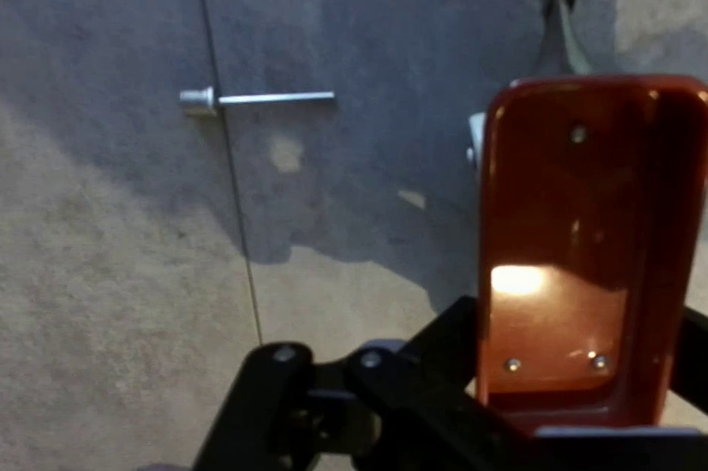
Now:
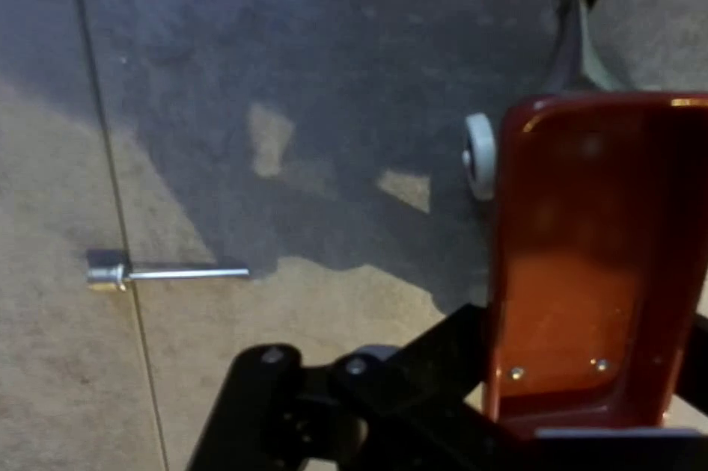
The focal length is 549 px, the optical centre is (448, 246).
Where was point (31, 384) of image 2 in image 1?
[132, 238]
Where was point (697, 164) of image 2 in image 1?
moved
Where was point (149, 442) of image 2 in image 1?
[243, 310]
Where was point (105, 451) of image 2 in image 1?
[201, 321]
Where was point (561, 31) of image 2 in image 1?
moved
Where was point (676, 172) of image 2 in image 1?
moved
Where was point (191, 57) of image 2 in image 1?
out of view
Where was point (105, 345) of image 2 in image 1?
[199, 190]
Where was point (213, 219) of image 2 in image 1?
[298, 33]
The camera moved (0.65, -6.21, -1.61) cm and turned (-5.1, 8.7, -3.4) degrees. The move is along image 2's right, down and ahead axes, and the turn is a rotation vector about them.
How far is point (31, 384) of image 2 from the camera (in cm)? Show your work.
Match in image 1: (132, 238)
Lens distortion: small
Corrected for the turn = (132, 238) rotated by (5.1, -8.7, 3.4) degrees = (9, 162)
Shift in y = 162 - 384 = -222 px
Pixels from centre = 162 - 246 = -84 px
Depth = (focal length * move down - pixels from centre * move ahead) / shift = (549 * (-6.21) - (-84) * (-1.61)) / (-222) = (-3409.29 - 135.24) / (-222) = -3544.53 / (-222) = 16.0 cm
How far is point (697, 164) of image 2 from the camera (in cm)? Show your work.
Match in image 1: it moved, so can't triangulate
Depth by eye: about 12.4 cm
